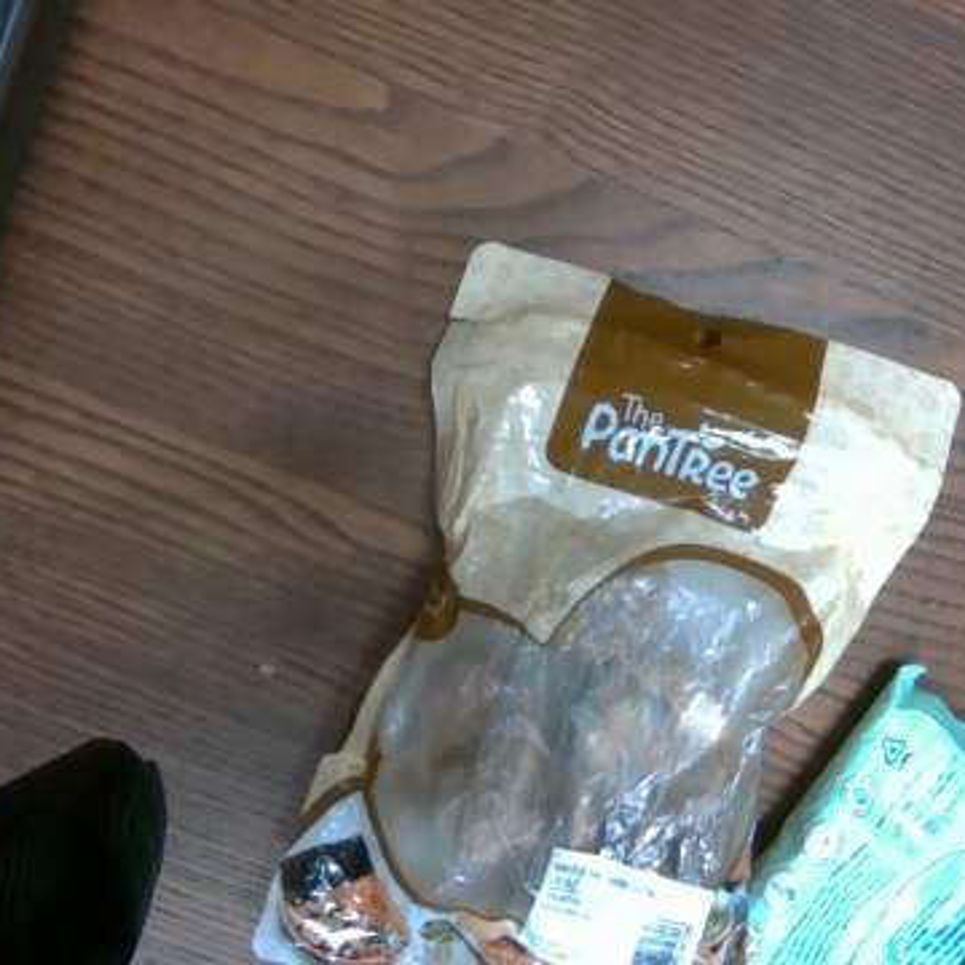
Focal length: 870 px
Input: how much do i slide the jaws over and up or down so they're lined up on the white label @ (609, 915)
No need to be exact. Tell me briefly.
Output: Approximately 11 mm right and 148 mm down.
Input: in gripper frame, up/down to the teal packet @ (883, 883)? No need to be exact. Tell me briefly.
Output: Around 158 mm down, I think.
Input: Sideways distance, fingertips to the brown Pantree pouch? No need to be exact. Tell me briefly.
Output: Something like 35 mm right.
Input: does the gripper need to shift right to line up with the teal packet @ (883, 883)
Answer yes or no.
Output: yes
